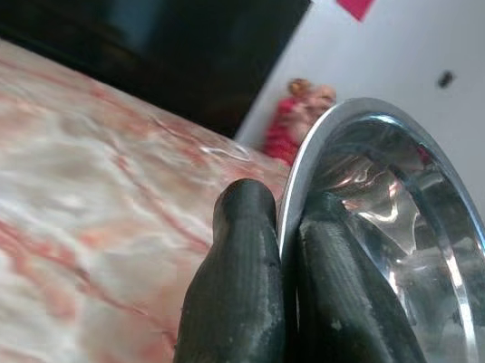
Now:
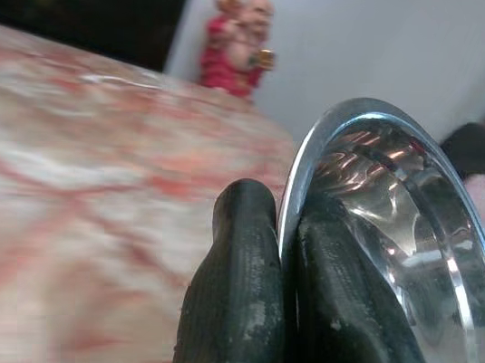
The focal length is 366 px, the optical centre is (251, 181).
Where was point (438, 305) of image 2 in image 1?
moved
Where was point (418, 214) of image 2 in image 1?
moved
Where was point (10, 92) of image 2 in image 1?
[161, 160]
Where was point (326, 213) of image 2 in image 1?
on the gripper
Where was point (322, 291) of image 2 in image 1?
on the gripper
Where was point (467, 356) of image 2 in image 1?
moved
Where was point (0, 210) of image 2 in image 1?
[190, 262]
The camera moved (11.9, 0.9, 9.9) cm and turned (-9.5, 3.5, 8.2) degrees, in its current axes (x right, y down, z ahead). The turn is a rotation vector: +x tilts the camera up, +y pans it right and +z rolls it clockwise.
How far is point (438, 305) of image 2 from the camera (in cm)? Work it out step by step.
In image 1: it moved, so can't triangulate
Estimated depth ≈ 17.3 cm
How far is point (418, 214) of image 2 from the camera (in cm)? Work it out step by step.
In image 1: it moved, so can't triangulate
Estimated depth ≈ 17.3 cm
